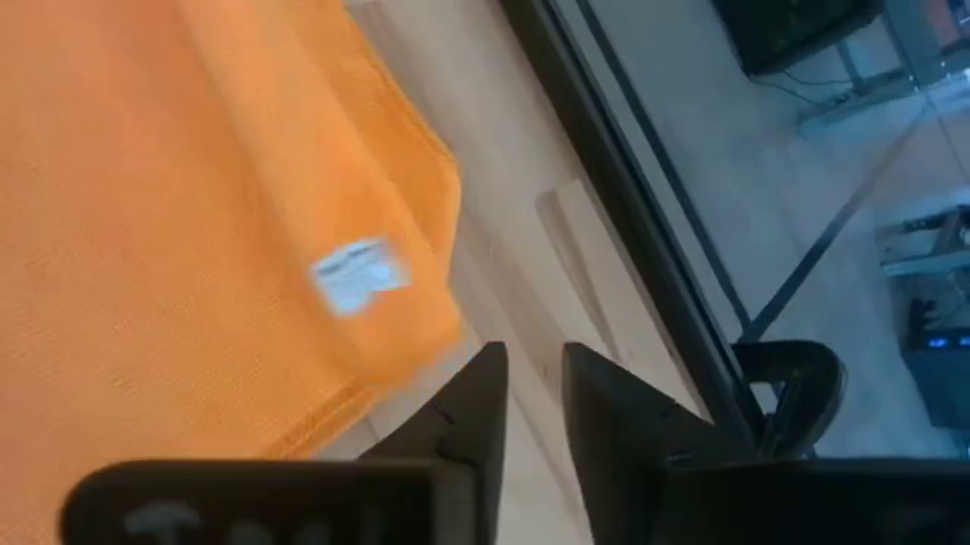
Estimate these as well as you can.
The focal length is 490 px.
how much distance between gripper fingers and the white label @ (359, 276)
About 8.4 centimeters straight-line.
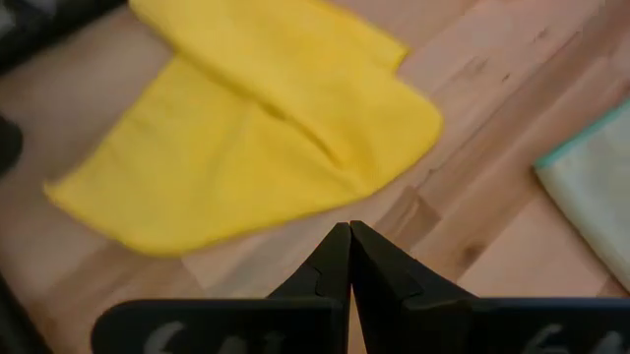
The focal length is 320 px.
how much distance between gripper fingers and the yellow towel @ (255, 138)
About 18.5 centimeters straight-line.
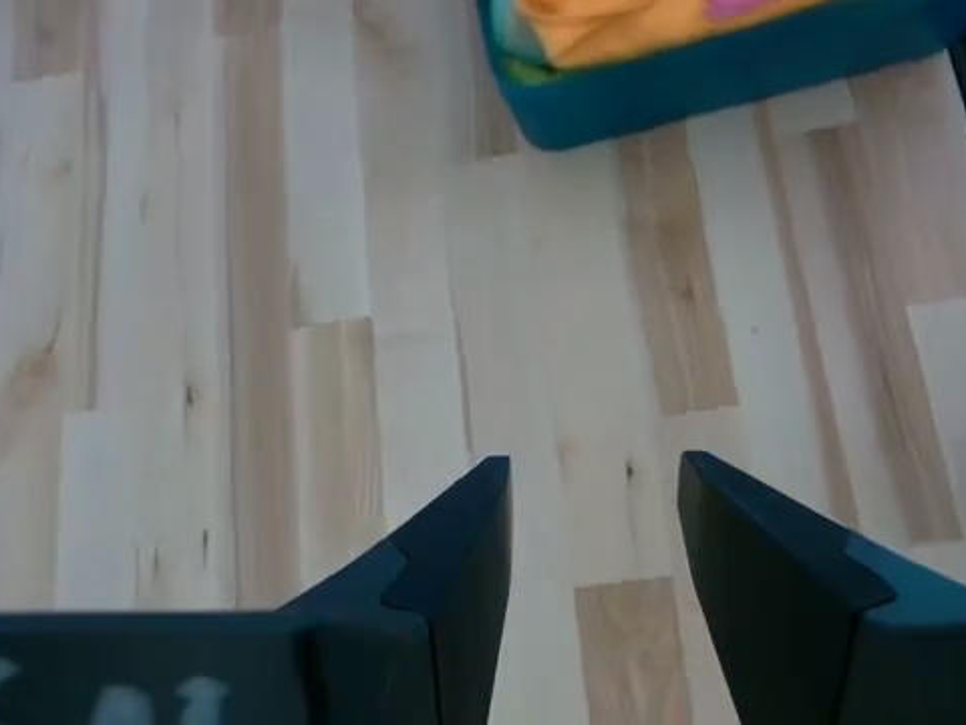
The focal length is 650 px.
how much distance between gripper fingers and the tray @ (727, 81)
About 28.4 centimeters straight-line.
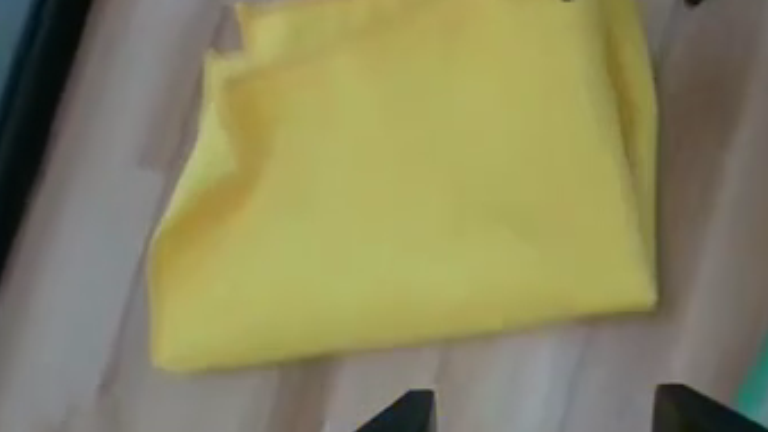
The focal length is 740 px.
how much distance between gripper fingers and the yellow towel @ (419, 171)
About 21.6 centimeters straight-line.
